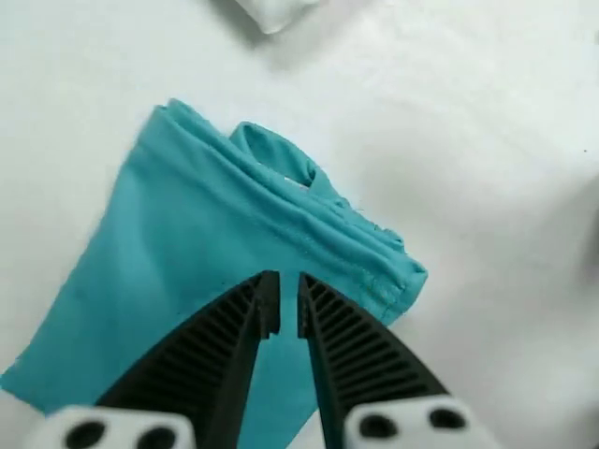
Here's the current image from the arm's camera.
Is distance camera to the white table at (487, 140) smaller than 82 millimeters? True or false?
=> False
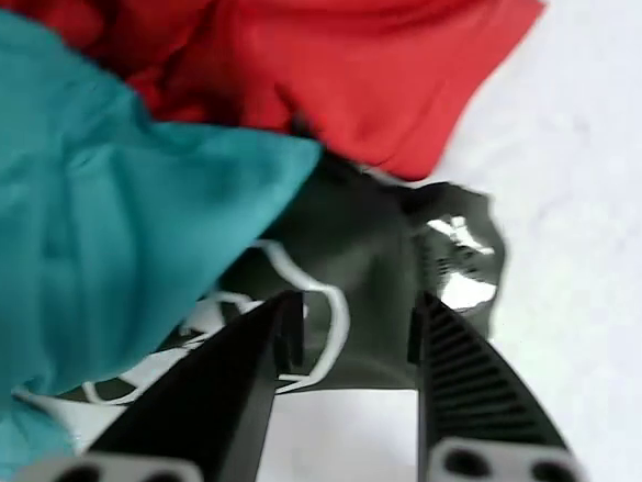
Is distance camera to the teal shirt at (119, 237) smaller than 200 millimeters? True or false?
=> True
